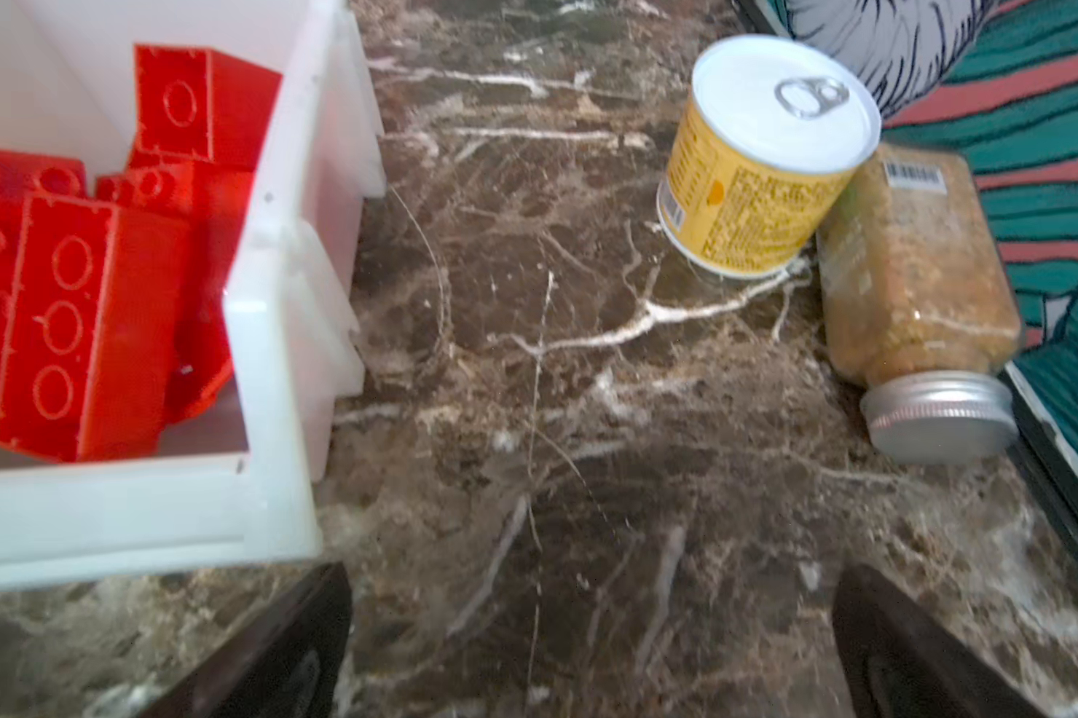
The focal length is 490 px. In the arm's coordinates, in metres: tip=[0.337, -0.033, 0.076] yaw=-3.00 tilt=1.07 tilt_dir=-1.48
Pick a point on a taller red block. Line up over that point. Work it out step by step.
Taller red block: at (207, 96)
Going straight down, the gripper lands at: (561, 620)
Offset right in the picture ≈ -0.117 m
Offset up in the picture ≈ 0.126 m
Picture right, in the arm's axes = (cos(yaw), sin(yaw)) = (cos(-3.00), sin(-3.00)) = (-0.990, -0.141)
Picture up, in the arm's axes = (-sin(yaw), cos(yaw)) = (0.141, -0.990)
Move = offset right × picture right + offset up × picture up = -0.117 × (-0.990, -0.141) + 0.126 × (0.141, -0.990) = (0.134, -0.108) m
Goal = tip + move = (0.337, -0.033) + (0.134, -0.108) = (0.471, -0.141) m
Distance to move = √(0.134² + (-0.108)²) = 0.172 m
Lined up to begin with (within 0.02 m)? 0.172 ≥ 0.02, so no
